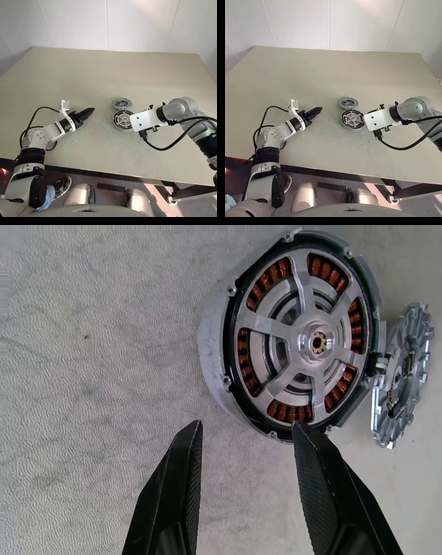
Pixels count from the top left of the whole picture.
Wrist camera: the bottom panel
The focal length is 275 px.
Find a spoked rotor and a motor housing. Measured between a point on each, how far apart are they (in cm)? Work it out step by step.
Spoked rotor: pixel (304, 342), depth: about 12.3 cm
Motor housing: pixel (213, 366), depth: about 11.4 cm
Gap across the image: about 4.2 cm
Depth gap = 12.3 - 11.4 = 0.9 cm
Total distance = sqrt(gap across the image^2 + depth gap^2) = sqrt(4.2^2 + 0.9^2) = 4.3 cm
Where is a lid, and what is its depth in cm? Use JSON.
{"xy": [401, 386], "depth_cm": 18.3}
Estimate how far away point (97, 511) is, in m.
0.118
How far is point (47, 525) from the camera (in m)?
0.110
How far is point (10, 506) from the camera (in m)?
0.104
